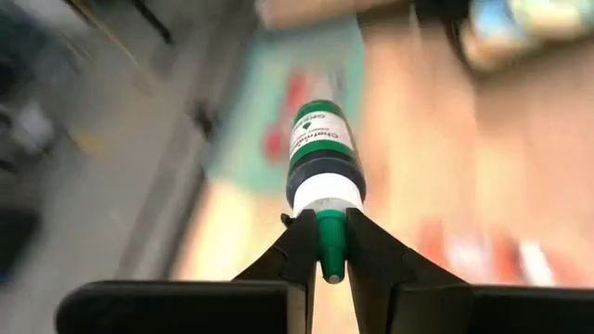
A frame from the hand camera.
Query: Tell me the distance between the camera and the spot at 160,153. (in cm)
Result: 208.2 cm
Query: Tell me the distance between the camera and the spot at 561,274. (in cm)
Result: 26.0 cm
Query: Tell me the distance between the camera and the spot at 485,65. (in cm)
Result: 34.9 cm
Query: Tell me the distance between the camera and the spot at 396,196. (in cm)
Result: 35.6 cm
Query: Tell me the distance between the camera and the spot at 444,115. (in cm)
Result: 37.8 cm
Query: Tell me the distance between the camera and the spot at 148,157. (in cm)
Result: 211.7 cm
